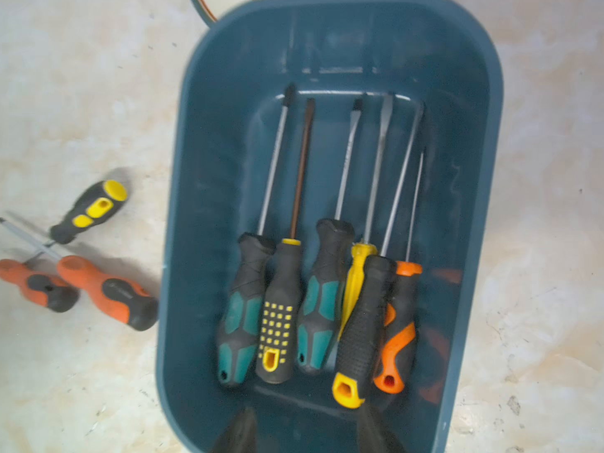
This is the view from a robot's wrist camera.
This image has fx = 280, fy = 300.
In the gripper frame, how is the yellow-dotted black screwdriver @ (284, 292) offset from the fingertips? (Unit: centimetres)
1.7 cm left, 2.1 cm down, 9.8 cm forward
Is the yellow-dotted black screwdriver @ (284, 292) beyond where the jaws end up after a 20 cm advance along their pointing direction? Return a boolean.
False
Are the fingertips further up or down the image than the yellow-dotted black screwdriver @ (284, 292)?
Down
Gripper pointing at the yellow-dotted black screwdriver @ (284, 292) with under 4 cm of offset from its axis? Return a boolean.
True
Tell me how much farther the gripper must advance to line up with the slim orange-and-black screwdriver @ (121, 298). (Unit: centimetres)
11.9 cm
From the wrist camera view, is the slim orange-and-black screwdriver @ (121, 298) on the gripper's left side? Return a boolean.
True
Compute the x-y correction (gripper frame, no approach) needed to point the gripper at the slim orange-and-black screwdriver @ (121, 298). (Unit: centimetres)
15.0 cm left, 4.2 cm down
